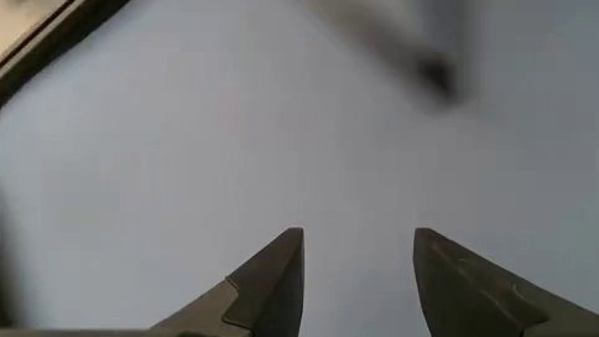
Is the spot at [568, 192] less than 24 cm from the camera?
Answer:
Yes.
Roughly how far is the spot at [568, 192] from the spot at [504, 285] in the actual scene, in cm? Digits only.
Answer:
7.8
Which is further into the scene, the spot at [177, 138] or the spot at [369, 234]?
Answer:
spot at [177, 138]
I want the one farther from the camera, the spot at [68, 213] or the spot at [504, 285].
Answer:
spot at [68, 213]
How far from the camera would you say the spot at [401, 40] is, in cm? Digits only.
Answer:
17.3
